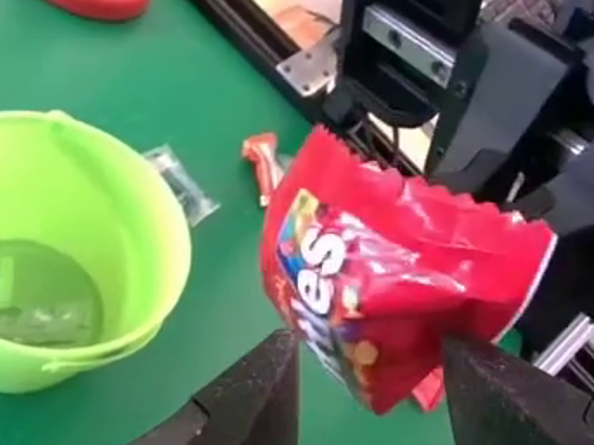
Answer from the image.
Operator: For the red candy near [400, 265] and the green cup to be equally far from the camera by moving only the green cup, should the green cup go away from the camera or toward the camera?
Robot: toward the camera
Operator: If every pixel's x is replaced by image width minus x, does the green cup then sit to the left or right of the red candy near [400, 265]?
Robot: right
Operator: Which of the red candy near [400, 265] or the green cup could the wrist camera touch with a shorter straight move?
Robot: the red candy
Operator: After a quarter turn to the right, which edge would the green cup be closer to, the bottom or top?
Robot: top
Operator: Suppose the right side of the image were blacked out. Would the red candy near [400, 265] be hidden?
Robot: yes
